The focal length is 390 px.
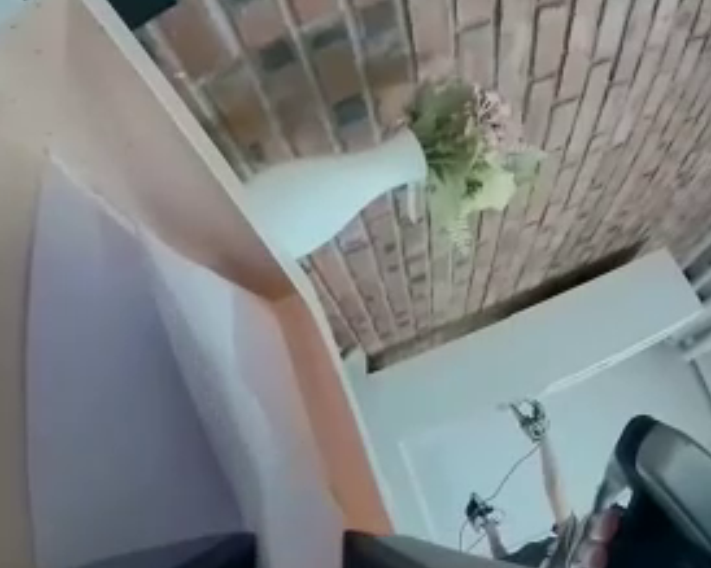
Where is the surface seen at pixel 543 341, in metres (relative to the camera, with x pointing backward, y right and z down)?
(-1.282, 0.638, 0.179)

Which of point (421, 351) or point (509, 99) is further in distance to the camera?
point (421, 351)

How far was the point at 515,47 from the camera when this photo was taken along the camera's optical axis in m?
0.50

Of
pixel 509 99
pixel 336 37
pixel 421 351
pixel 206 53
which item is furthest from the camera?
pixel 421 351

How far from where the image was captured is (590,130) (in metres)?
0.72

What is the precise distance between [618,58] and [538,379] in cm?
96.2

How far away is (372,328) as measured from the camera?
1.17 metres

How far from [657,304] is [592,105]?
0.96 meters

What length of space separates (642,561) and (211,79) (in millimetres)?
522

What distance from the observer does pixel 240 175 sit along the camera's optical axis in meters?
0.52

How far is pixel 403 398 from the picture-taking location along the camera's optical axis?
4.250ft

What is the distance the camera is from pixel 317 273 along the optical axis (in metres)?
0.81

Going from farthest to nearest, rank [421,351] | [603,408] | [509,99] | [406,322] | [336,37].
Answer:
[603,408]
[421,351]
[406,322]
[509,99]
[336,37]

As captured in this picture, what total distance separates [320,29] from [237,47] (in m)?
0.09

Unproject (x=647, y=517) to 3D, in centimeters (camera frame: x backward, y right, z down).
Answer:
(-14.7, 14.2, 10.3)

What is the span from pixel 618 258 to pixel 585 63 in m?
1.17

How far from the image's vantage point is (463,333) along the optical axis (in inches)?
61.43

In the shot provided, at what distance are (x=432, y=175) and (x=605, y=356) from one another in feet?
3.77

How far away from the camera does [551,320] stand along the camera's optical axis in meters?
1.31

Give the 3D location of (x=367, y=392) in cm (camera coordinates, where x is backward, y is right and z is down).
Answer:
(-132.9, 4.5, 37.5)

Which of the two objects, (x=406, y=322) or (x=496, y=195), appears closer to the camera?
(x=496, y=195)

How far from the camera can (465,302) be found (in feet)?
4.15

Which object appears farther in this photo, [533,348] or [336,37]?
[533,348]
